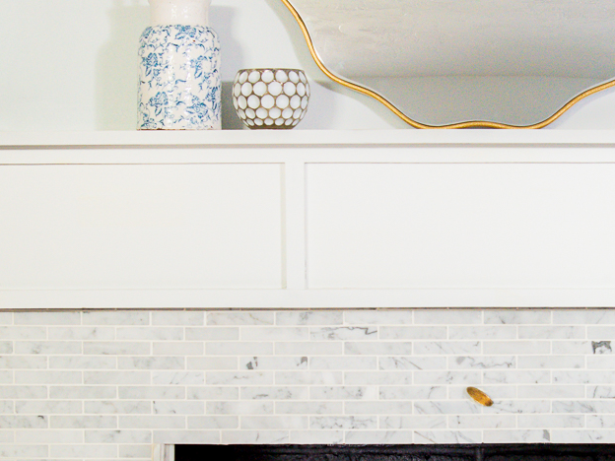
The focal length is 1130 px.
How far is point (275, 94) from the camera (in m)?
1.946
